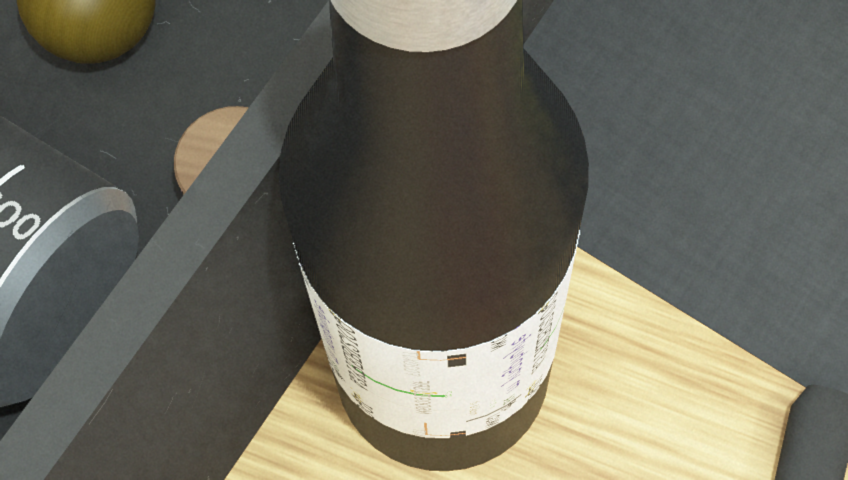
Check whether the distance from the camera to point <115, 171> is below 200 millimetres. nope
Is point <141, 68> nearer to the point the photo was taken from than point <126, 333>? nope
What depth does the camera see point <543, 467> at? (in millimeters) 406 millimetres
